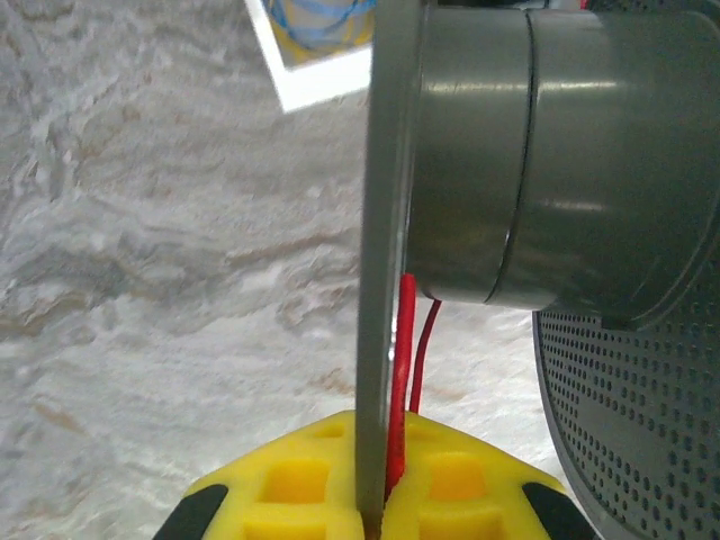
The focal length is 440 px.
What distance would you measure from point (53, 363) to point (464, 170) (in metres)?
0.374

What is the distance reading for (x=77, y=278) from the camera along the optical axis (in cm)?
35.0

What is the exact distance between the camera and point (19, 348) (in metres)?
0.341

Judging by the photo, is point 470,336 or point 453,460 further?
point 470,336

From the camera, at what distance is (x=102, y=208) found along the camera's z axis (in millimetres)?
357

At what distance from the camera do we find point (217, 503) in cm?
6.0

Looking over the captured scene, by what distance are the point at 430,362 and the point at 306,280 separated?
120mm

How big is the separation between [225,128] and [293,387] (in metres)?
0.221

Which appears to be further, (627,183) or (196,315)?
(196,315)

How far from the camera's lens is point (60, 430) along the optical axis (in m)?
0.336

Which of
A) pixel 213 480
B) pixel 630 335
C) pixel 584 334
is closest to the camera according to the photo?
pixel 213 480

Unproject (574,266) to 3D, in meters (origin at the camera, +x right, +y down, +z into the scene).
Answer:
(0.049, -0.001, 0.103)

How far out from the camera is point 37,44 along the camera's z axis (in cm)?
36.9

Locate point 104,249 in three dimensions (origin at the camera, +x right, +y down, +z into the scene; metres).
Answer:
(-0.211, -0.017, 0.353)

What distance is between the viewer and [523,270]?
4.19 inches

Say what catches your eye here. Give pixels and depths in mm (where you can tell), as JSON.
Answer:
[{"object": "shallow white tray", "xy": [295, 84], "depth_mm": 338}, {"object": "thin red cable", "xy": [401, 371]}, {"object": "round grey plastic spool", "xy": [540, 169], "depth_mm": 94}]

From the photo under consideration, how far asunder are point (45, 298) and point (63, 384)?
0.227 ft

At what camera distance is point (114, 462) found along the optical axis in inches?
13.23
